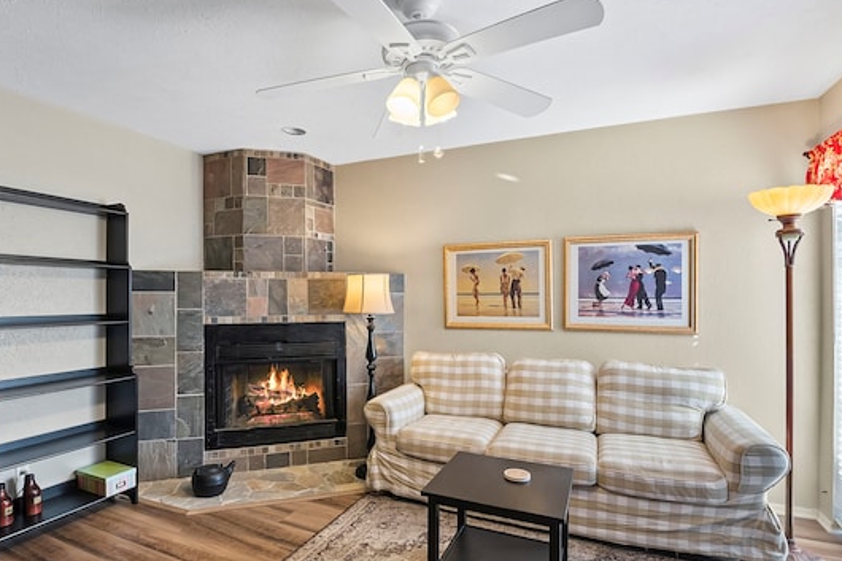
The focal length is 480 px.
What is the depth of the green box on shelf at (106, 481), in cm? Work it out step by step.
Edge pixels: (77, 484), (137, 473)
Actual size ≈ 38.9 cm
Size in the image = √((137 - 77)² + (484 - 473)²) = 61 px
Distance from the camera = focal length × actual size / size in the image = 480 × 38.9 / 61 = 306.1 cm
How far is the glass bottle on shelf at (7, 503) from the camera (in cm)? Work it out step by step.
Edge pixels: (4, 483), (5, 528)
Actual size ≈ 24.5 cm
Size in the image = √((5 - 4)² + (528 - 483)²) = 45 px
Distance from the camera = focal length × actual size / size in the image = 480 × 24.5 / 45 = 261.3 cm
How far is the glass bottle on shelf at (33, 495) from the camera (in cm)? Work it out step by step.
Edge pixels: (31, 472), (33, 518)
Actual size ≈ 25.6 cm
Size in the image = √((33 - 31)² + (518 - 472)²) = 46 px
Distance from the camera = focal length × actual size / size in the image = 480 × 25.6 / 46 = 267.1 cm
